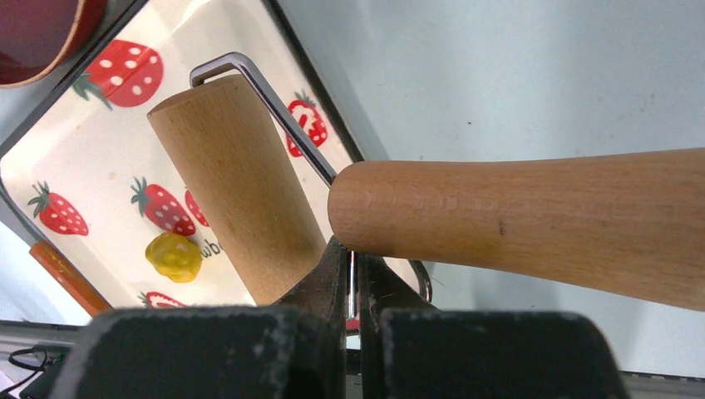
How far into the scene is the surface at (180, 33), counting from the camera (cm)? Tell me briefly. 21.7 cm from the camera.
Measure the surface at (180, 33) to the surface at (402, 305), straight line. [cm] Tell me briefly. Just about 22.0 cm.
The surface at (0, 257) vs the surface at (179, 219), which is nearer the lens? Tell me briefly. The nearer one is the surface at (179, 219).
